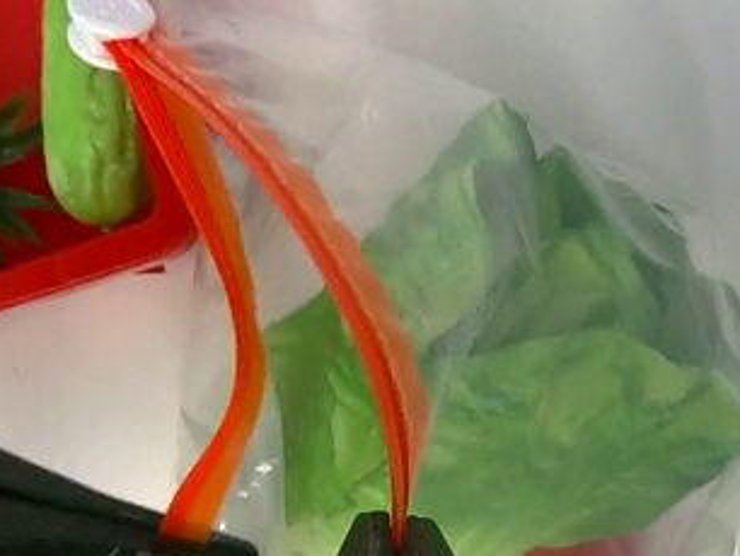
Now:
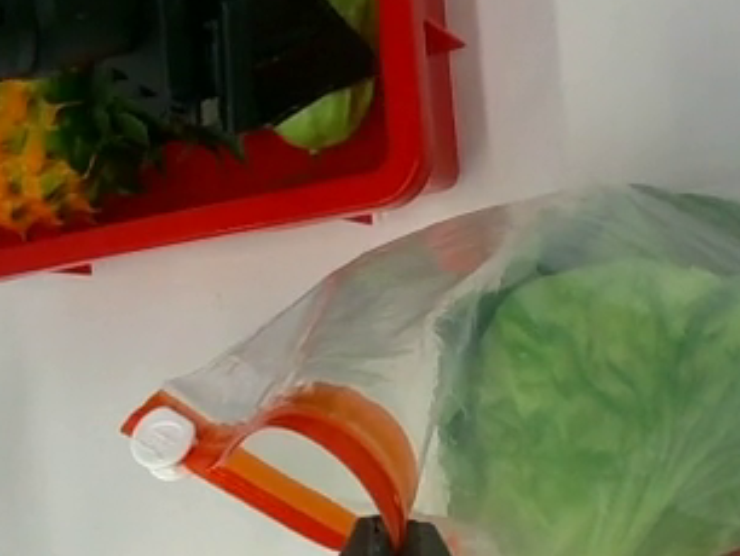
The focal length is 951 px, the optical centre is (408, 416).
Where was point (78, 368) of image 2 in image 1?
out of view
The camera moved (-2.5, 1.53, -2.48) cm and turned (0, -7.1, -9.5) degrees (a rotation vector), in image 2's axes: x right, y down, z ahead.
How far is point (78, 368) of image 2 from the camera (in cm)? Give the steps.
Match in image 1: out of view, so can't triangulate
Depth: about 53.2 cm
